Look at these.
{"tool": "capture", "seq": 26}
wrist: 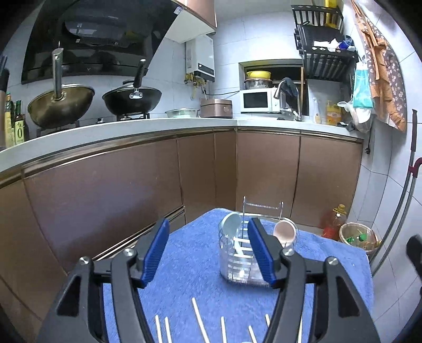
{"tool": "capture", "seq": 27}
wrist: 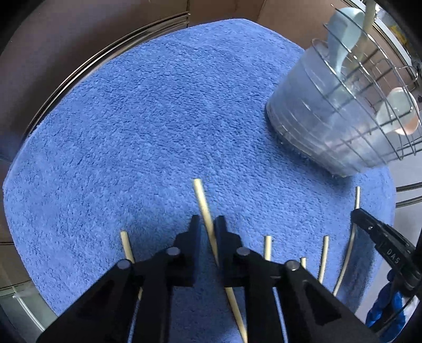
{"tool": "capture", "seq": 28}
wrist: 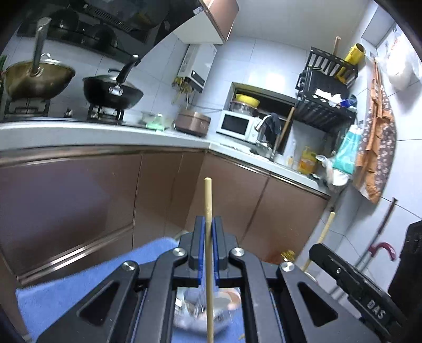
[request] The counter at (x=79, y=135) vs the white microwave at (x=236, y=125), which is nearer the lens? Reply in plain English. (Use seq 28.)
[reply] The counter is closer to the camera.
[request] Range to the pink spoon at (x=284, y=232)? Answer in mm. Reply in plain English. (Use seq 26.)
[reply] The camera is 261 mm from the pink spoon at (x=284, y=232).
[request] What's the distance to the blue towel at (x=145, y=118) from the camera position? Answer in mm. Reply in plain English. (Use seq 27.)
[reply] It's 153 mm away.
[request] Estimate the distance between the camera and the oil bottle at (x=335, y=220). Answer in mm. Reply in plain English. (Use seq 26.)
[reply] That's 747 mm.
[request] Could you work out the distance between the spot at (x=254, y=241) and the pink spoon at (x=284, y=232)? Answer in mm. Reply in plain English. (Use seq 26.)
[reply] approx 199 mm
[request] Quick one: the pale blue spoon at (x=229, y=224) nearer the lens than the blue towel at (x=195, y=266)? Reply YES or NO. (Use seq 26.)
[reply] YES
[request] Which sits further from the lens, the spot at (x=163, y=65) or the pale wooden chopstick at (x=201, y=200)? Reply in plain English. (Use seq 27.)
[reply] The more distant is the spot at (x=163, y=65).
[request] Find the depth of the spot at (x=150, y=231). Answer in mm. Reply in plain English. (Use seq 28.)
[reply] Looks like 791 mm.
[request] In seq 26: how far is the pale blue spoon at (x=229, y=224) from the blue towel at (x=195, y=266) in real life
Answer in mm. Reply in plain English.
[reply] ~158 mm
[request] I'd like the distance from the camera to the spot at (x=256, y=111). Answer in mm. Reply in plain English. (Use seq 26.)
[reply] Around 1479 mm.
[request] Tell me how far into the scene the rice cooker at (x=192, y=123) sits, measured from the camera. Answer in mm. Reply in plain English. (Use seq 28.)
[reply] 1360 mm from the camera.
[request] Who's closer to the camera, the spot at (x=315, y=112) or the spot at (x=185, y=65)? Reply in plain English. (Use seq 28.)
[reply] the spot at (x=315, y=112)
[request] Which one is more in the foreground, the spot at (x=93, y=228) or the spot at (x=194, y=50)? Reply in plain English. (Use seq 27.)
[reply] It looks like the spot at (x=93, y=228) is nearer.
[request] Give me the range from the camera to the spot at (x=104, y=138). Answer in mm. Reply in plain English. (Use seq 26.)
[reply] That's 370 mm.
